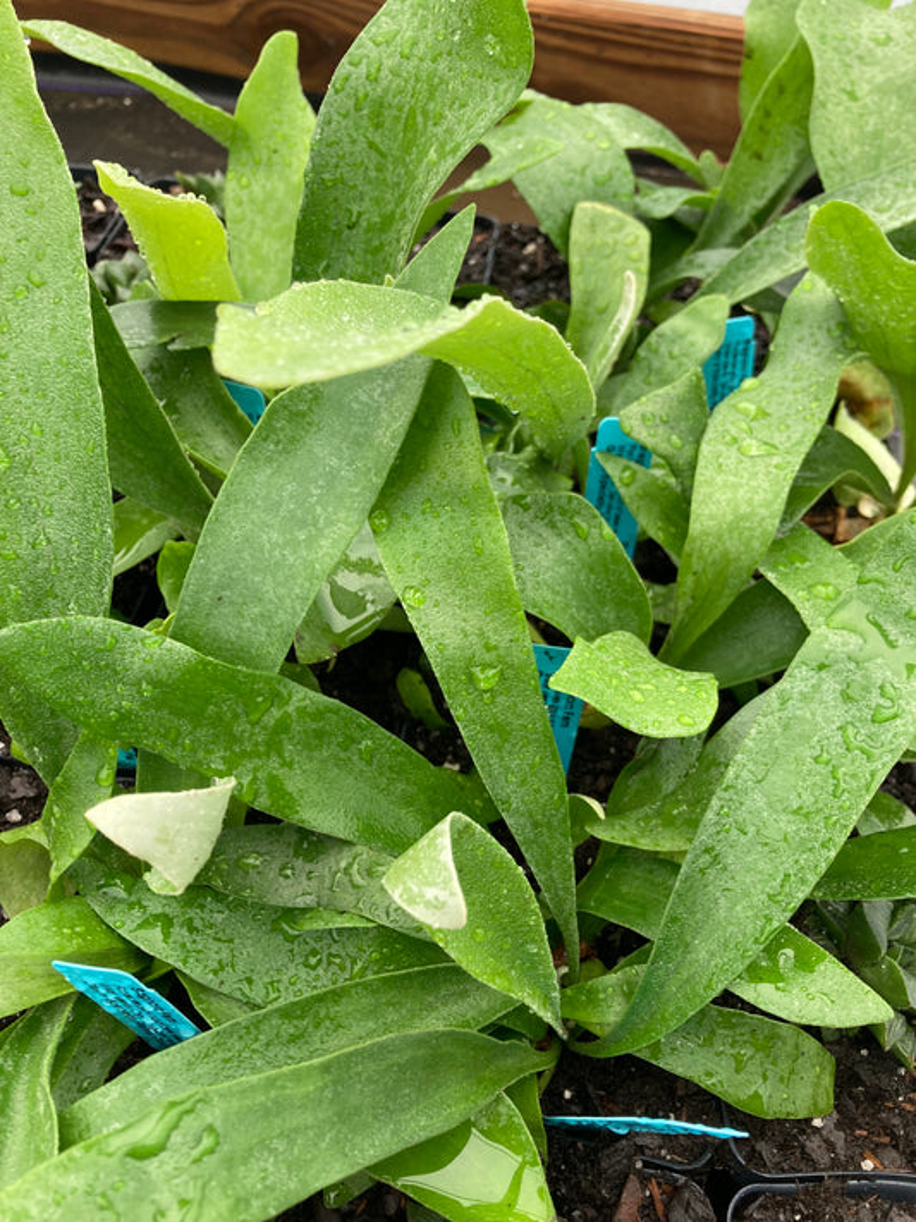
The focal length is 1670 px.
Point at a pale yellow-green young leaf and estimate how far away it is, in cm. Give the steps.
Pixel: (478, 911)
Edges: (421, 837), (561, 1026)
Size in the image = √((561 - 421)² + (1026 - 837)²) = 235 px
Real size ≈ 7.0 cm
Depth = focal length · real size / size in the image = 1670 · 7.0 / 235 = 49.7 cm
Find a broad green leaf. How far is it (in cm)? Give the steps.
Pixel: (478, 633)
Edges: (437, 365), (571, 953)
Size in the image = √((571 - 437)² + (953 - 365)²) = 603 px
Real size ≈ 19.3 cm
Depth = focal length · real size / size in the image = 1670 · 19.3 / 603 = 53.5 cm
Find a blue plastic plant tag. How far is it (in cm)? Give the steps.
Pixel: (638, 1126)
Edges: (543, 1119), (748, 1135)
Size in the image = √((748 - 543)² + (1135 - 1119)²) = 206 px
Real size ≈ 6.7 cm
Depth = focal length · real size / size in the image = 1670 · 6.7 / 206 = 54.3 cm
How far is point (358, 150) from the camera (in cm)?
60.8
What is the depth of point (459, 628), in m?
0.532
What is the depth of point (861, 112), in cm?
68.0
